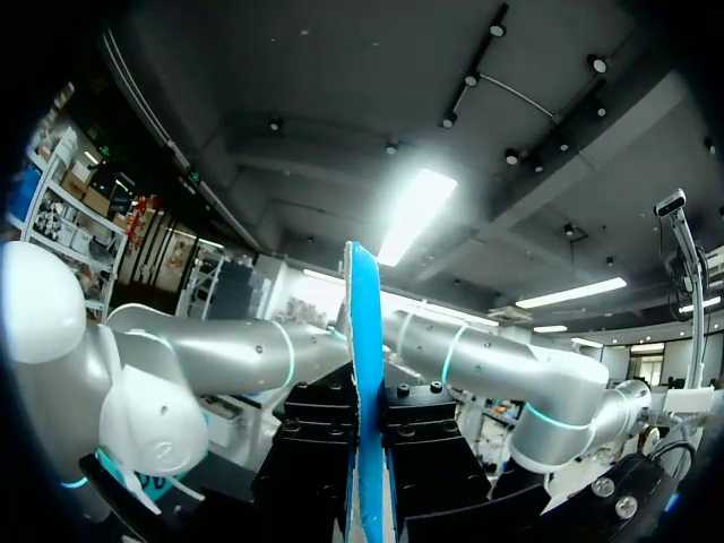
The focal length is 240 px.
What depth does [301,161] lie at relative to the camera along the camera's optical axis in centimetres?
225.3

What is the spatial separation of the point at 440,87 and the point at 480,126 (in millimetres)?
456

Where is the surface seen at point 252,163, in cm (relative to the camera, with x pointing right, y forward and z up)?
(-141.6, 242.6, 139.7)

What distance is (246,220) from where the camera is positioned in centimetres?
338.2

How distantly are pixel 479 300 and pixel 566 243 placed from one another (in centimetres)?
234.0

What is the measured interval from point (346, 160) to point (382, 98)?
85.9cm

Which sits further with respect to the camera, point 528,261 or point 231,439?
point 528,261

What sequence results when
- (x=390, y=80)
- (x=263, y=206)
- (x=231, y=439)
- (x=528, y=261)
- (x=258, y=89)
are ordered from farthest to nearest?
(x=263, y=206)
(x=528, y=261)
(x=258, y=89)
(x=390, y=80)
(x=231, y=439)

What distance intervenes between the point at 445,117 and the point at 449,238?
1.731m

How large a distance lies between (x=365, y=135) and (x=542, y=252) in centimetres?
245.3

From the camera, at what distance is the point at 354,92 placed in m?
1.532

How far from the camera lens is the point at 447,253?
3041 mm

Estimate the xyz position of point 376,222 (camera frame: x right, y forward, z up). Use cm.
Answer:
(9.6, 314.9, 74.7)

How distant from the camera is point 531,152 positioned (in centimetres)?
148.2

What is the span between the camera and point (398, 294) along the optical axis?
15.021ft

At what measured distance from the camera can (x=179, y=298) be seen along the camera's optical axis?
11.015ft

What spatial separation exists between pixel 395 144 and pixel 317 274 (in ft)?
10.560

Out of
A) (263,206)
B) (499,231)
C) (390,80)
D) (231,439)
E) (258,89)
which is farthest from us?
(263,206)

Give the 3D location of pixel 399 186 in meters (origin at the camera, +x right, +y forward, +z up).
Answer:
(0.317, 2.311, 0.941)

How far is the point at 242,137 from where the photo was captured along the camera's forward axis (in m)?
2.262

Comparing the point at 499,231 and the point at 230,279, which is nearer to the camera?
the point at 230,279

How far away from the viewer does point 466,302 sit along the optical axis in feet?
14.664
